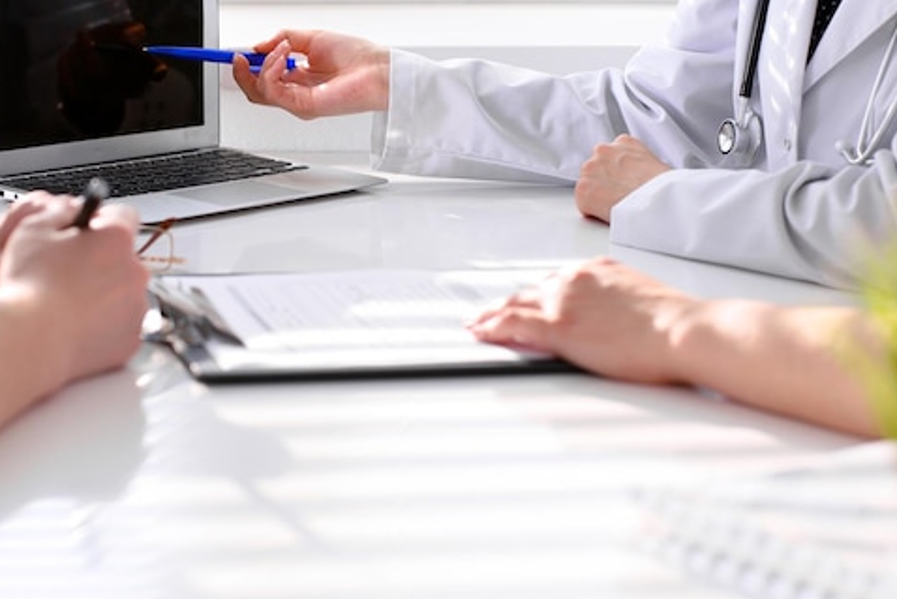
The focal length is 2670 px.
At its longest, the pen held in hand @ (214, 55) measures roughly 14 centimetres.
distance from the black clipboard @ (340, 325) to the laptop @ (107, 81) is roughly 53 centimetres
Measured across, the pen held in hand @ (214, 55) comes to 1 centimetre.
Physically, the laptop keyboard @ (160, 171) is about 25 centimetres in length.
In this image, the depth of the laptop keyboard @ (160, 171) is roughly 232 centimetres.
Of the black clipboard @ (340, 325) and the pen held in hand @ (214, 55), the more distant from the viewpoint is the pen held in hand.
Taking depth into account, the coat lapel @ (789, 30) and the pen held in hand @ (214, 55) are 50 centimetres apart.
